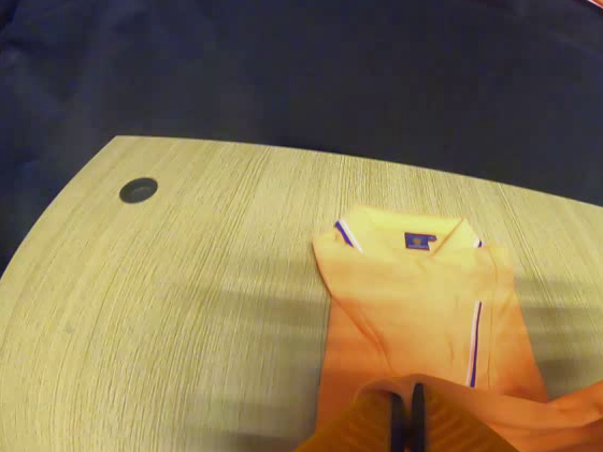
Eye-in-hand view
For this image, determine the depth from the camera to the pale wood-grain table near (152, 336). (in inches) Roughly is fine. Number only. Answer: 12
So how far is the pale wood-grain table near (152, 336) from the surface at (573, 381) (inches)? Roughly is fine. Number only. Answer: 17
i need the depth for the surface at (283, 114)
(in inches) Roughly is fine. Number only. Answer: 19
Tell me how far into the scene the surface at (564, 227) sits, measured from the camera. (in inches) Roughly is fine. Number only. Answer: 18
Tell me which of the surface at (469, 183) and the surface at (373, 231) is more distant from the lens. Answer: surface at (469, 183)
